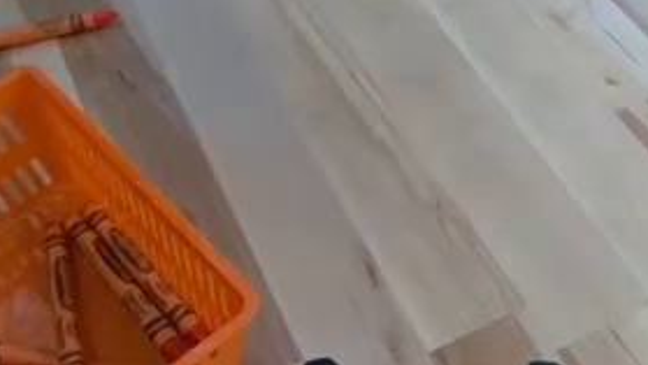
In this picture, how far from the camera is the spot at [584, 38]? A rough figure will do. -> 15 in
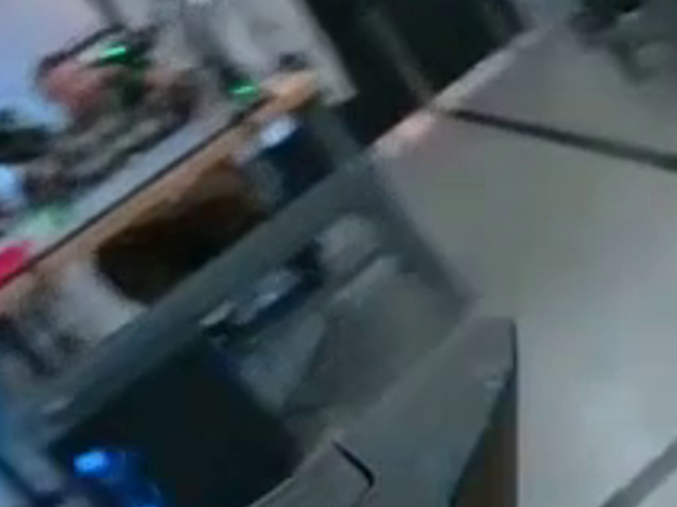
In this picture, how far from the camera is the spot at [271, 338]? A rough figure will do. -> 145 in
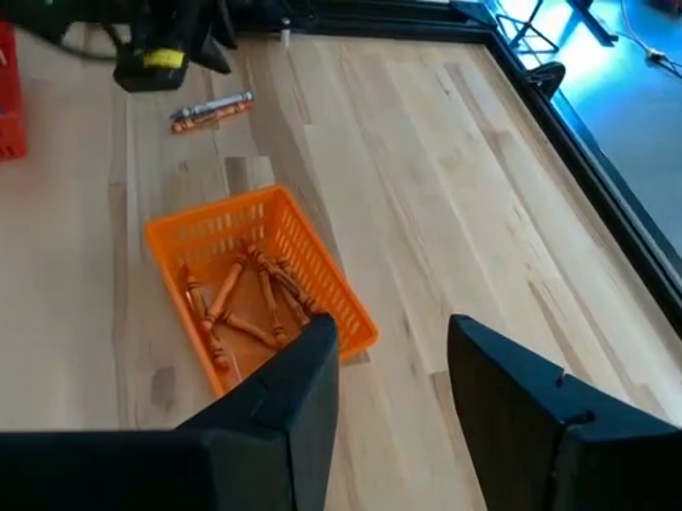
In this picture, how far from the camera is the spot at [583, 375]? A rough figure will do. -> 16 in
